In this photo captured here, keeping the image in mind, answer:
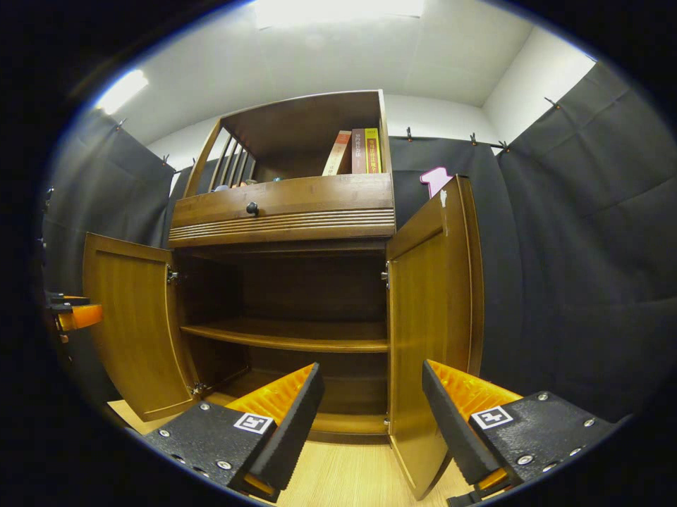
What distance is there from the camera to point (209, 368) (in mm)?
588

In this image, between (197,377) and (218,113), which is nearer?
(197,377)

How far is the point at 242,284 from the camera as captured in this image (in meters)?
0.877

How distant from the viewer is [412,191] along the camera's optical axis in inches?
40.17

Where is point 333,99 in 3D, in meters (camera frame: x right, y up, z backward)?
(-0.036, 0.610, -0.621)

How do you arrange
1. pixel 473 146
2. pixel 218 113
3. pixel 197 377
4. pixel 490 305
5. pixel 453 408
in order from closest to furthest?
pixel 453 408 < pixel 197 377 < pixel 490 305 < pixel 473 146 < pixel 218 113

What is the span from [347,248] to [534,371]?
1057 mm

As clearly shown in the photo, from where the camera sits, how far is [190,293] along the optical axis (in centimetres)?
57.1

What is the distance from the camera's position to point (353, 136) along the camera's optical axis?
27.27 inches

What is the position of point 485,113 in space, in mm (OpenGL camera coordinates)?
(1569, 1829, -1658)

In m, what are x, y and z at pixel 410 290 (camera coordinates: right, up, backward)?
(0.095, -0.056, -0.286)

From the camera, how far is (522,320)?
0.767 metres

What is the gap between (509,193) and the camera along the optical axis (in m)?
0.948

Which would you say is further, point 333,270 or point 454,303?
point 333,270

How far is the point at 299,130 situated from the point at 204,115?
2361 mm

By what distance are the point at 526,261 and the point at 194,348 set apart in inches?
55.23

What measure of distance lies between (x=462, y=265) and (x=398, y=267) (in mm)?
219

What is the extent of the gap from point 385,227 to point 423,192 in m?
0.734

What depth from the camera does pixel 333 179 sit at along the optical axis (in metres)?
0.460

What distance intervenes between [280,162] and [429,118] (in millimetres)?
1699

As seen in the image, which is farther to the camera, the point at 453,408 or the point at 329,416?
the point at 329,416

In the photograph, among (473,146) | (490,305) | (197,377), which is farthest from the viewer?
(473,146)

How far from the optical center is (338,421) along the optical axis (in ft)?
1.614
